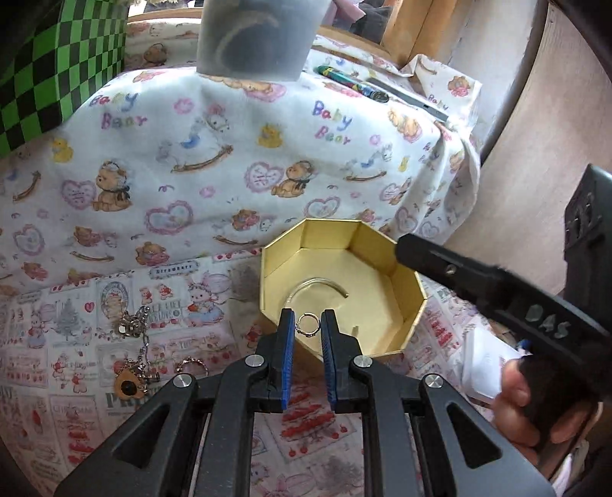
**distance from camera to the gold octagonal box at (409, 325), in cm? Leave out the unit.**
15.1

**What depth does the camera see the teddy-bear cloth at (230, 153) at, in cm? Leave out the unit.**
13.2

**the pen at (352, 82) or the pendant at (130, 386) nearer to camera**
pendant

